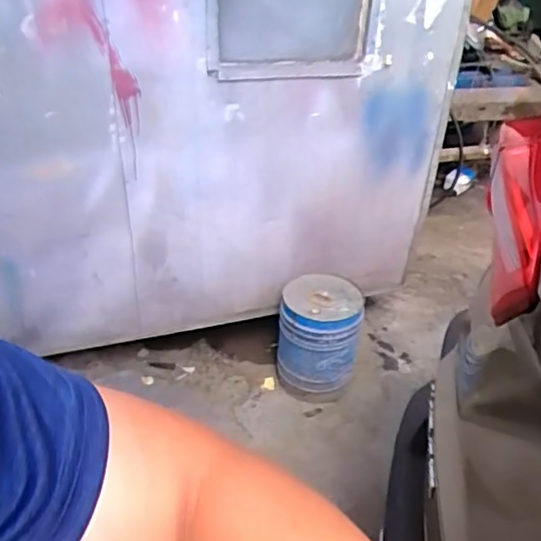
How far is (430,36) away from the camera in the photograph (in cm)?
163.4

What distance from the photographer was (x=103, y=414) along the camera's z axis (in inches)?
11.42

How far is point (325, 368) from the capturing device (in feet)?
6.357

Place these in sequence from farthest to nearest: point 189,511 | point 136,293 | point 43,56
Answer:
point 136,293
point 43,56
point 189,511

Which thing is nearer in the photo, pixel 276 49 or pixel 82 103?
pixel 82 103

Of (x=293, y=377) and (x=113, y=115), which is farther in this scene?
(x=293, y=377)

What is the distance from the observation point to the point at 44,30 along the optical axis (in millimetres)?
1208

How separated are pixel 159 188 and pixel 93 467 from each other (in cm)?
135.2

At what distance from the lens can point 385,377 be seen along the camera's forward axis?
2.152 meters

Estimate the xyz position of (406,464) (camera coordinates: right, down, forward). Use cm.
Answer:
(22.4, 31.8, 93.8)

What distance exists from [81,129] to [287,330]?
0.899 m

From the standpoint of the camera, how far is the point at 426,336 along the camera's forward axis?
7.504 feet

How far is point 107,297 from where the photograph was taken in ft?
5.796

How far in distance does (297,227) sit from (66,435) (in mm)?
1558

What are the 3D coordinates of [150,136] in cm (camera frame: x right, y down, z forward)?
(-30.4, -34.0, 145.0)

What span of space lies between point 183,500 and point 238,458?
4.1cm

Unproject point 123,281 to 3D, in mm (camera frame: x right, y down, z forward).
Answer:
(-453, 33, 1753)

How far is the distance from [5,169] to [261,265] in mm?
823

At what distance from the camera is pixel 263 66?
1527mm

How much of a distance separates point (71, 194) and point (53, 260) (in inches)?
9.29

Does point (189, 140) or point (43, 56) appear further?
point (189, 140)

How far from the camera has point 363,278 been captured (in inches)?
82.72

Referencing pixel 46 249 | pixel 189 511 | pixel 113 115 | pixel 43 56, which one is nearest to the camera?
pixel 189 511
